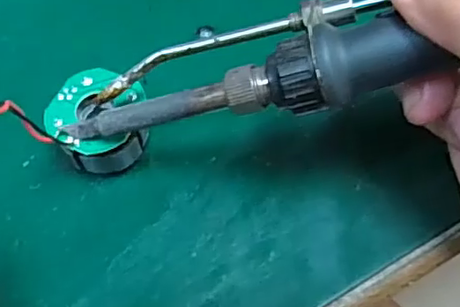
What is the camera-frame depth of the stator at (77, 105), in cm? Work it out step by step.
Edges: (96, 68), (96, 175)
Real size across the view ≈ 3.6 cm
Size in pixels = 175 - 68 = 107 px
Focal length ≈ 570 px
Depth = focal length * real size / size in pixels = 570 * 3.6 / 107 = 19.2 cm
